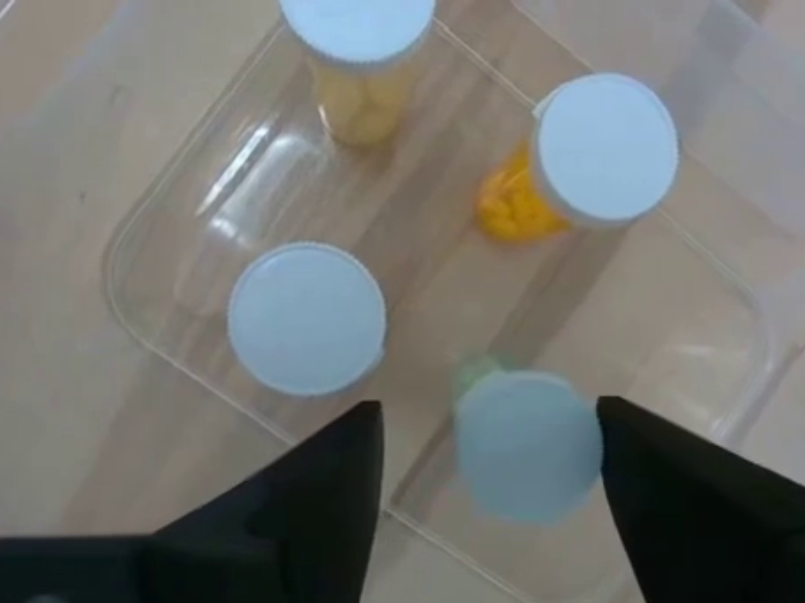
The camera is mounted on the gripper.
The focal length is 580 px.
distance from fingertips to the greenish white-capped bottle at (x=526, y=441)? The fingertips are 9 mm from the greenish white-capped bottle at (x=526, y=441).
